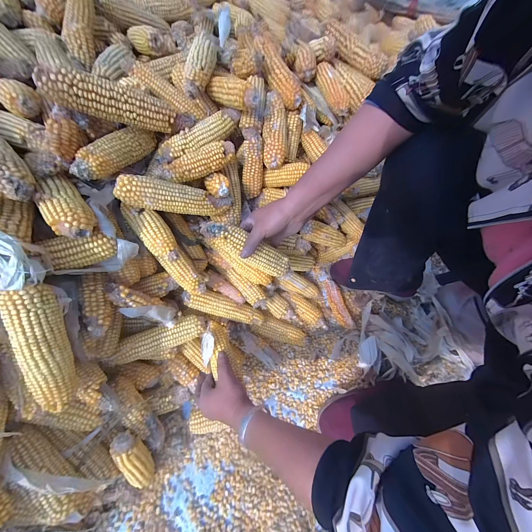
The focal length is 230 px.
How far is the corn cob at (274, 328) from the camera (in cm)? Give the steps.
Endpoints: (252, 324), (302, 345)
Actual size ≈ 14.1 cm
Size in pixels = √((302 − 252)² + (345 − 324)²) = 54 px
Depth = focal length × actual size ÷ size in pixels = 230 × 14.1 ÷ 54 = 60.1 cm
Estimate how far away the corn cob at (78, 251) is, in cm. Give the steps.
Endpoints: (43, 250), (117, 240)
Actual size ≈ 10.9 cm
Size in pixels = √((117 − 43)² + (250 − 240)²) = 75 px
Depth = focal length × actual size ÷ size in pixels = 230 × 10.9 ÷ 75 = 33.4 cm
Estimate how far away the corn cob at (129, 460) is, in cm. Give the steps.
Endpoints: (116, 435), (150, 483)
Actual size ≈ 10.8 cm
Size in pixels = √((150 − 116)² + (483 − 435)²) = 59 px
Depth = focal length × actual size ÷ size in pixels = 230 × 10.8 ÷ 59 = 42.1 cm
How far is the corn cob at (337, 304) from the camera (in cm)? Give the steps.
Endpoints: (327, 279), (347, 329)
Actual size ≈ 15.0 cm
Size in pixels = √((347 − 327)² + (329 − 279)²) = 54 px
Depth = focal length × actual size ÷ size in pixels = 230 × 15.0 ÷ 54 = 63.9 cm
